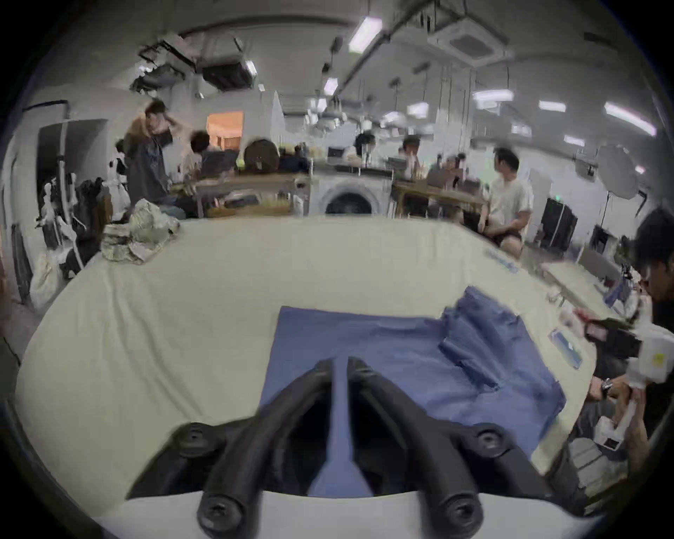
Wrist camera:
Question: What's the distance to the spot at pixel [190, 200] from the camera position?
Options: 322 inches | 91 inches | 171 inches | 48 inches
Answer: 48 inches

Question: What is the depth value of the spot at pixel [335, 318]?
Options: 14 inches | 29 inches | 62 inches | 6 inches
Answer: 14 inches

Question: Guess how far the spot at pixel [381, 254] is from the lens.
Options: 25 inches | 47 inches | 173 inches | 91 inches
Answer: 25 inches

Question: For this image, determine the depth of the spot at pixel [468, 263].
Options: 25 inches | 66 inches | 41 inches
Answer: 25 inches

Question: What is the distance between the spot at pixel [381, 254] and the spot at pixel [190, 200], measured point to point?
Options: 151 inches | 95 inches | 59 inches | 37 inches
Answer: 59 inches

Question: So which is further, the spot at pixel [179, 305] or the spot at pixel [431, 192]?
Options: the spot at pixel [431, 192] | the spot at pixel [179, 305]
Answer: the spot at pixel [431, 192]

